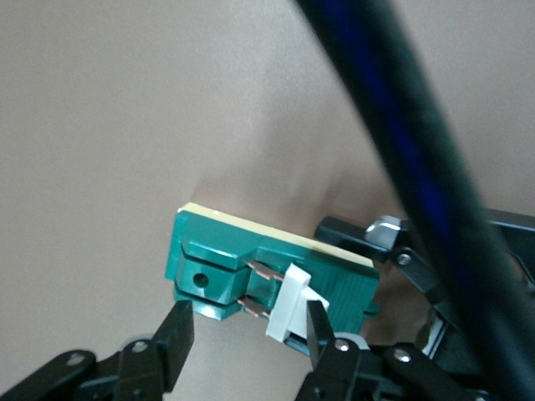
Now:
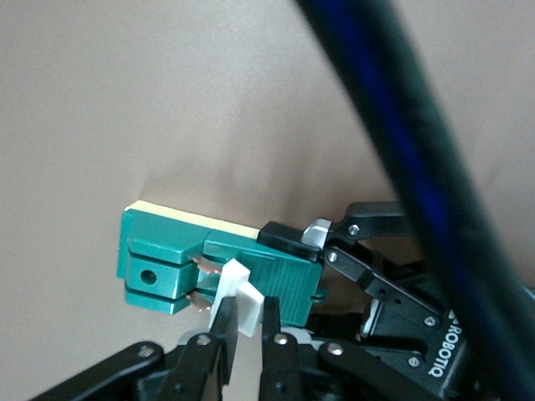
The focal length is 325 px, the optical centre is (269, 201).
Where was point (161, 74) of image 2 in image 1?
[220, 79]
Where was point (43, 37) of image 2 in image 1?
[109, 42]
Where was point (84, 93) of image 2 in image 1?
[144, 95]
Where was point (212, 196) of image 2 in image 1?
[263, 202]
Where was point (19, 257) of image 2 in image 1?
[72, 253]
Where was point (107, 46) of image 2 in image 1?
[169, 50]
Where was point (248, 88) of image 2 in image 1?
[306, 95]
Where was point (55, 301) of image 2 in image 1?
[102, 297]
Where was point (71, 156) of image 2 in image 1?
[127, 157]
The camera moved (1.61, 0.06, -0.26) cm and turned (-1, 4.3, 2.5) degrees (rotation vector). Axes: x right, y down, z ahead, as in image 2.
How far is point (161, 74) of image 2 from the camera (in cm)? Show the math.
Match in image 1: (220, 79)
Lens distortion: small
Corrected for the turn = (220, 79) rotated by (1, -4.3, -2.5) degrees = (189, 73)
Disparity in x = 189 - 161 = 28 px
Pixels from centre = 189 - 269 = -80 px
Depth = (focal length * move right - pixels from centre * move ahead) / disparity = (325 * 1.61 - (-80) * (-0.26)) / 28 = (523.25 - 20.8) / 28 = 502.45 / 28 = 17.9 cm
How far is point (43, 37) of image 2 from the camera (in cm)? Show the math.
Match in image 1: (109, 42)
Lens distortion: small
Corrected for the turn = (109, 42) rotated by (1, -4.3, -2.5) degrees = (68, 36)
Disparity in x = 68 - 43 = 25 px
Pixels from centre = 68 - 269 = -201 px
Depth = (focal length * move right - pixels from centre * move ahead) / disparity = (325 * 1.61 - (-201) * (-0.26)) / 25 = (523.25 - 52.26) / 25 = 470.99 / 25 = 18.8 cm
